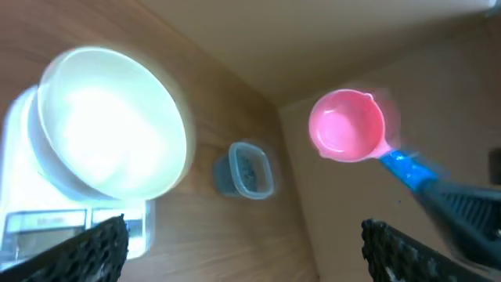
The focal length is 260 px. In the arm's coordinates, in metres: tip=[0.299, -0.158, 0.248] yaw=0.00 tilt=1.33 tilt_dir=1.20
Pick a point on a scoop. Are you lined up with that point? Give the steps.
Scoop: at (347, 125)
Where the gripper would land, going straight down: left of the picture
Offset right in the picture ≈ 0.146 m
Offset up in the picture ≈ 0.152 m
Picture right, in the arm's axes = (cos(yaw), sin(yaw)) = (cos(0.00), sin(0.00)) = (1.000, 0.000)
Picture up, in the arm's axes = (-sin(yaw), cos(yaw)) = (0.000, 1.000)
Move = offset right × picture right + offset up × picture up = 0.146 × (1.000, 0.000) + 0.152 × (0.000, 1.000) = (0.146, 0.152) m
Goal = tip + move = (0.299, -0.158) + (0.146, 0.152) = (0.445, -0.006) m
Length of the move = √(0.146² + 0.152²) = 0.211 m
Lined up (within 0.02 m)? 0.211 ≥ 0.02, so no
